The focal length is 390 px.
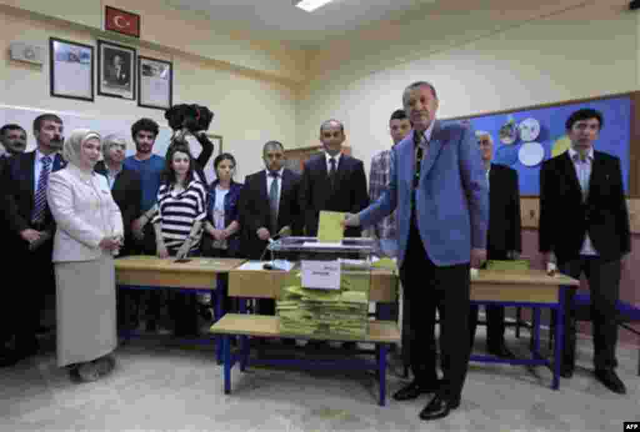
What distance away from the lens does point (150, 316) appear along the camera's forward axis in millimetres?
3564

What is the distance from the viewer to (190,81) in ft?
17.8

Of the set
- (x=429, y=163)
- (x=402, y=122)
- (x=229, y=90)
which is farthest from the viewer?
(x=229, y=90)

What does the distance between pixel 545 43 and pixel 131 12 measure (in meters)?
4.60

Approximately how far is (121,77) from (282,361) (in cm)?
412

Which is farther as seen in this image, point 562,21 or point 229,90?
point 229,90

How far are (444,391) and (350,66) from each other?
493cm

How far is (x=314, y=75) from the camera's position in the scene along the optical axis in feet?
21.1

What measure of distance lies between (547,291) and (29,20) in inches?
213

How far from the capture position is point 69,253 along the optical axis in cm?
242

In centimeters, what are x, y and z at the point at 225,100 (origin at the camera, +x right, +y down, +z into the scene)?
(-140, -172, 582)

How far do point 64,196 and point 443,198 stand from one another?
224 centimetres

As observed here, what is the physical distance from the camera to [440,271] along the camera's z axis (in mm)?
2049

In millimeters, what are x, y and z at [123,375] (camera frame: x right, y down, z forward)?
(-1308, 1062, 2604)

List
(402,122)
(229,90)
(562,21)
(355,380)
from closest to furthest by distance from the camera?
(355,380) → (402,122) → (562,21) → (229,90)

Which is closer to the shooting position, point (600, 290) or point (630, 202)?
point (600, 290)

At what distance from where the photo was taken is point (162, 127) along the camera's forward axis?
16.9ft

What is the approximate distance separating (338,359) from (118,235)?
5.72ft

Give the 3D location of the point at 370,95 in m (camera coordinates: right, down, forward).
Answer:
(0.72, -1.71, 5.57)

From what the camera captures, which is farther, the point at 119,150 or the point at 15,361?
the point at 119,150

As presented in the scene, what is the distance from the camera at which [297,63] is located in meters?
6.42

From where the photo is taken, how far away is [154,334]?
333 cm

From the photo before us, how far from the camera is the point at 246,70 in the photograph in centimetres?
598
